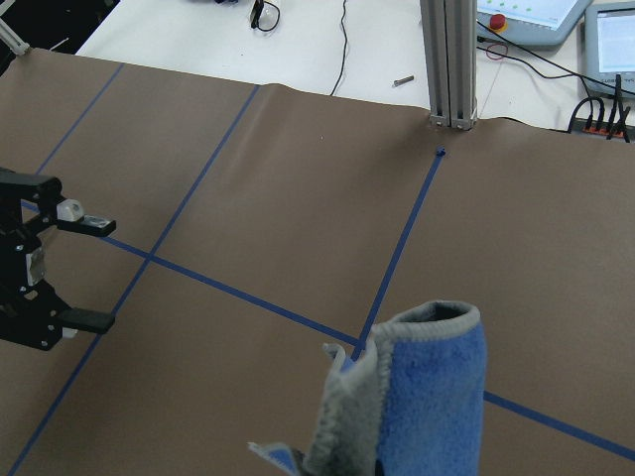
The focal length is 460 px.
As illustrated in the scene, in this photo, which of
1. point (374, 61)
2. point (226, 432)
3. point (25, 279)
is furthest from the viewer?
point (374, 61)

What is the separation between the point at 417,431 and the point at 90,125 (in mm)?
1044

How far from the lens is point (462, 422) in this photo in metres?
0.189

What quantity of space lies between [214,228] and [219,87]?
13.41 inches

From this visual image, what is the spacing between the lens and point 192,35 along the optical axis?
1.248 metres

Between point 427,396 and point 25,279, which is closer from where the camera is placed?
point 427,396

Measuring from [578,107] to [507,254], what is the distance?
12.44 inches

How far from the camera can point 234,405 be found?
0.622 metres

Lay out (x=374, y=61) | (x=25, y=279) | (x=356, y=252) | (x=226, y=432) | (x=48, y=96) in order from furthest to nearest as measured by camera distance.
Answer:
(x=48, y=96) > (x=374, y=61) > (x=356, y=252) > (x=226, y=432) > (x=25, y=279)

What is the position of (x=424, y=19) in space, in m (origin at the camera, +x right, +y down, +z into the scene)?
(0.132, -0.273, 0.575)

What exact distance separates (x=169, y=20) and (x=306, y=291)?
3.410 ft

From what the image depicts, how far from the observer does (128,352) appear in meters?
0.708

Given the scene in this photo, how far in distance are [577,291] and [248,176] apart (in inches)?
21.11

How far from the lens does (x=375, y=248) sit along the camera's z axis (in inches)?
26.49

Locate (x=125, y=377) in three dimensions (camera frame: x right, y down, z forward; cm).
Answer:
(-29.0, 21.2, 68.9)

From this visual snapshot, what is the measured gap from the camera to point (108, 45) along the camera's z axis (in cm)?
134.3

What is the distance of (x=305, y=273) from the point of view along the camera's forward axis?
2.251 ft

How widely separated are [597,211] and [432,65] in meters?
0.295

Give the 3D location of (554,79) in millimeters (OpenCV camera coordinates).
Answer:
(435, -290, 846)

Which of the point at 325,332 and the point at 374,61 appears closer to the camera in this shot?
the point at 325,332

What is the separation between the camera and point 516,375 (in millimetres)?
542

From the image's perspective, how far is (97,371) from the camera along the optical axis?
0.707m

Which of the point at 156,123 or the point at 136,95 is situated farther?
the point at 136,95
